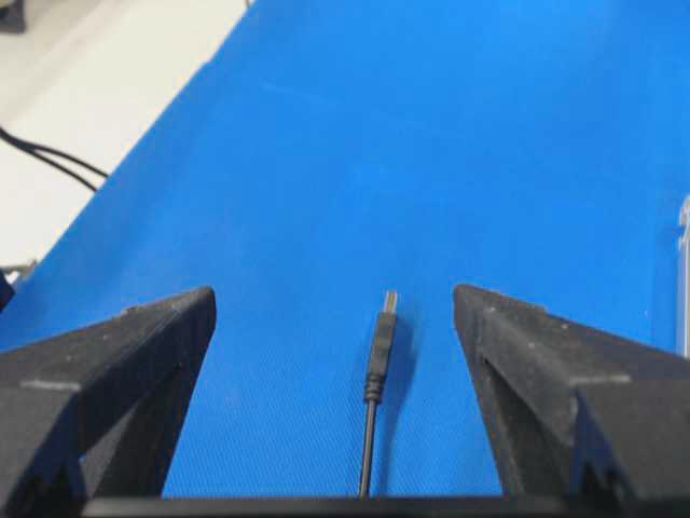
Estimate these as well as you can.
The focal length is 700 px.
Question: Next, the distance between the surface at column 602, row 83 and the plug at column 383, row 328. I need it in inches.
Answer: 8.6 inches.

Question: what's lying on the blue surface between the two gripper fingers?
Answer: black cable with a metal-tipped plug

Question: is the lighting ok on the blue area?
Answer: Yes, it's bright and fairly even, with only soft shadows.

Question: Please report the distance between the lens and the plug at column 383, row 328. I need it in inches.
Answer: 10.8 inches.

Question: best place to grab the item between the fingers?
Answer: by its thicker black section

